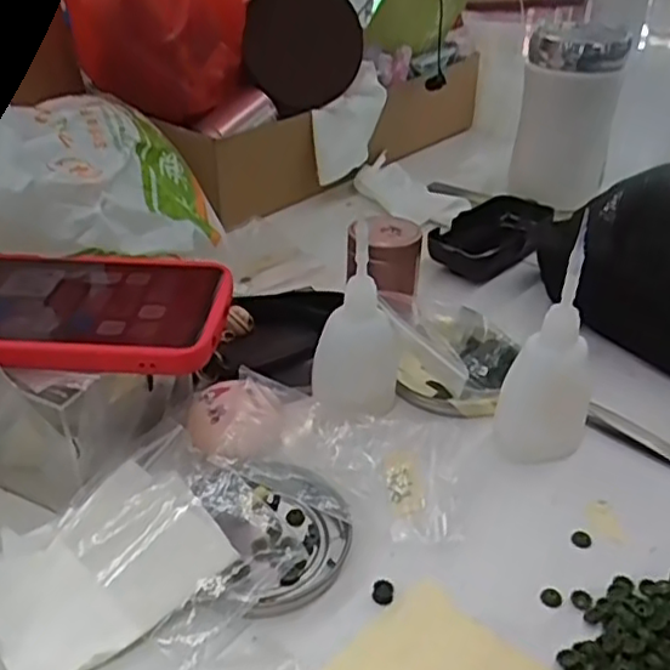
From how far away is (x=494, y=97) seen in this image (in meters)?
0.77

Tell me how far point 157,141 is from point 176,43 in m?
0.12

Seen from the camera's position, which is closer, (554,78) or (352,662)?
(352,662)

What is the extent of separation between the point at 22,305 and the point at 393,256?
0.21 meters

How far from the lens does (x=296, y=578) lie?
310 millimetres

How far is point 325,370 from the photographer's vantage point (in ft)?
1.25

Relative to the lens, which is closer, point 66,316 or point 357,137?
point 66,316

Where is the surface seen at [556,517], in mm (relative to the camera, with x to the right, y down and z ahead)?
(102, 84, 342)

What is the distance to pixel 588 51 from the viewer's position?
1.782ft

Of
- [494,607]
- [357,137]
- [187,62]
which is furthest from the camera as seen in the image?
[357,137]

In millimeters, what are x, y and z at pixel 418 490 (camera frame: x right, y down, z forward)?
(39, 73, 345)

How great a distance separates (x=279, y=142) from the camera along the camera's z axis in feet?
1.91

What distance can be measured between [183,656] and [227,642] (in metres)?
0.02

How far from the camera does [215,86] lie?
1.837 ft

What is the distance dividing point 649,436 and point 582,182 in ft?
1.03

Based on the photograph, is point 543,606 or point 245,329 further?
point 245,329

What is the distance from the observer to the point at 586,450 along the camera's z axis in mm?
380

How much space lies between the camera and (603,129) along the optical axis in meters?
0.60

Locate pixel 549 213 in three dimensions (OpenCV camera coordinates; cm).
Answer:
(16.4, -9.3, 56.3)

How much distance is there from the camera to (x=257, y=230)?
0.56 meters

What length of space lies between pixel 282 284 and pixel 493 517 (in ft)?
0.77

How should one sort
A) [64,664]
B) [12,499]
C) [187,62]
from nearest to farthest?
1. [64,664]
2. [12,499]
3. [187,62]

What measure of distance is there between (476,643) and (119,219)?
0.28m
